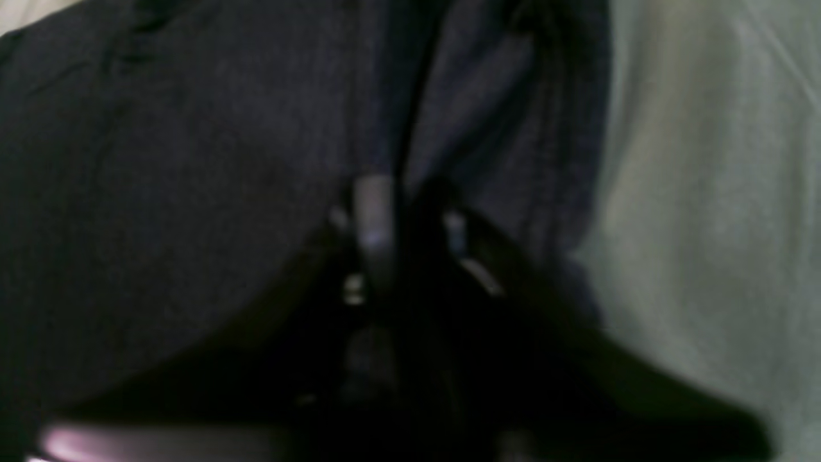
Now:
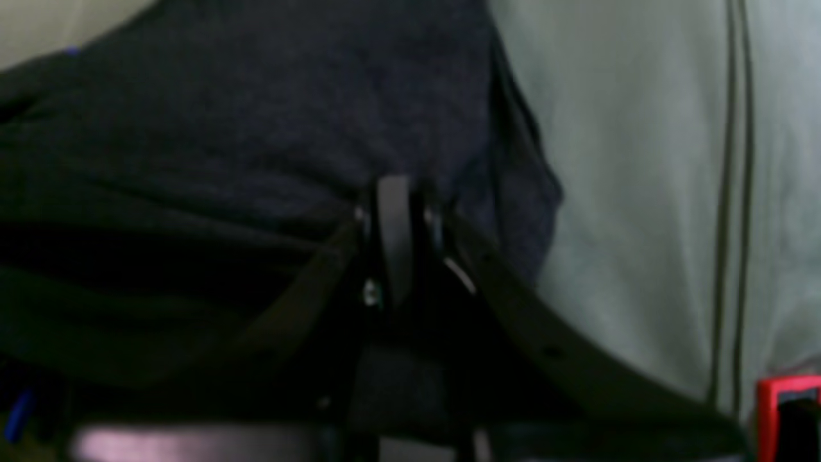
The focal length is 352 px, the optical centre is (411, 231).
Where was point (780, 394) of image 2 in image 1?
out of view
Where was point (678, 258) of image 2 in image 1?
out of view
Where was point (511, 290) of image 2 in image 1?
on the gripper
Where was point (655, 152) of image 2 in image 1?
out of view
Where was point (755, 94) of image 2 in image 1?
out of view
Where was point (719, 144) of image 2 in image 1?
out of view
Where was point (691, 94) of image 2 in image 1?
out of view
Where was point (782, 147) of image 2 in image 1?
out of view
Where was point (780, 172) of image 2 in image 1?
out of view
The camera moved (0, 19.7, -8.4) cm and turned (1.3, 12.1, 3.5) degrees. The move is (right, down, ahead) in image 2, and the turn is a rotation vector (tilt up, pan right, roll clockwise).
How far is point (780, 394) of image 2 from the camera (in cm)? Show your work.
Same point in image 1: out of view, so can't triangulate
Estimated depth ≈ 12.5 cm
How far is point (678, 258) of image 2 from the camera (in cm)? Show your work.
Same point in image 1: out of view, so can't triangulate
Estimated depth ≈ 14.3 cm
